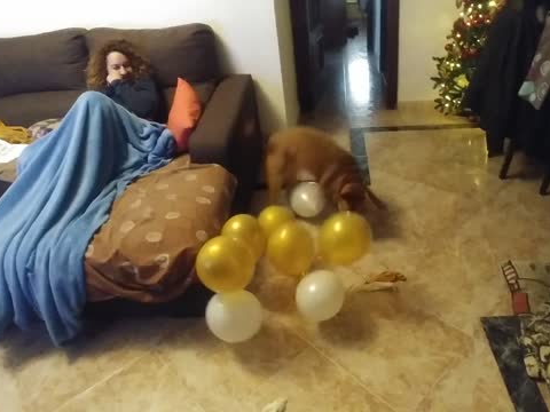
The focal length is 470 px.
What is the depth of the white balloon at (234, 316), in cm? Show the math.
Edge pixels: (205, 316), (263, 316)
Physical size ≈ 19.6 cm
Apparent size = 263 - 205 = 58 px
Distance = focal length · physical size / apparent size = 470 · 19.6 / 58 = 158.8 cm
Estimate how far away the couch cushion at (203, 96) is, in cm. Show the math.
Edge pixels: (163, 97), (214, 91)
Physical size ≈ 26.2 cm
Apparent size = √((214 - 163)² + (97 - 91)²) = 51 px
Distance = focal length · physical size / apparent size = 470 · 26.2 / 51 = 241.5 cm
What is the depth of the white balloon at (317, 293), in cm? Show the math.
Edge pixels: (320, 269), (320, 322)
Physical size ≈ 18.5 cm
Apparent size = 322 - 269 = 53 px
Distance = focal length · physical size / apparent size = 470 · 18.5 / 53 = 164.1 cm
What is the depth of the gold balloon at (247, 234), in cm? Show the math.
Edge pixels: (224, 224), (264, 250)
Physical size ≈ 18.0 cm
Apparent size = √((264 - 224)² + (250 - 224)²) = 48 px
Distance = focal length · physical size / apparent size = 470 · 18.0 / 48 = 176.2 cm
